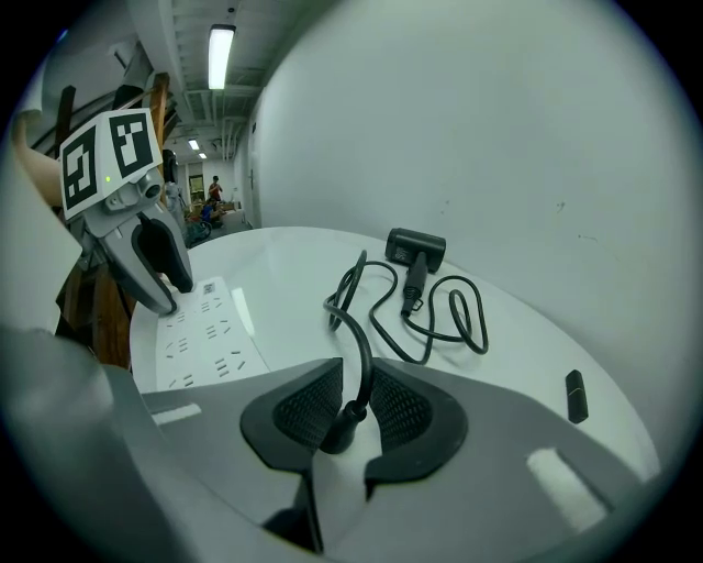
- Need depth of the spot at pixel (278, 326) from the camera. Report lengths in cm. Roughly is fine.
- Somewhere near 17 cm.
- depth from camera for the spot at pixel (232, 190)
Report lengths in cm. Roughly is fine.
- Estimated at 405 cm.
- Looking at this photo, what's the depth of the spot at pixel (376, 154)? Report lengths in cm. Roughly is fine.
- 45 cm or so.
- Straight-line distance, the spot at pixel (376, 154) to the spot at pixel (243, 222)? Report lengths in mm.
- Roughly 4313 mm.
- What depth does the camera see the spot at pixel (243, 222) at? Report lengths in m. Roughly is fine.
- Maybe 3.59 m.
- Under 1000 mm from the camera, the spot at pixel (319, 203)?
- yes
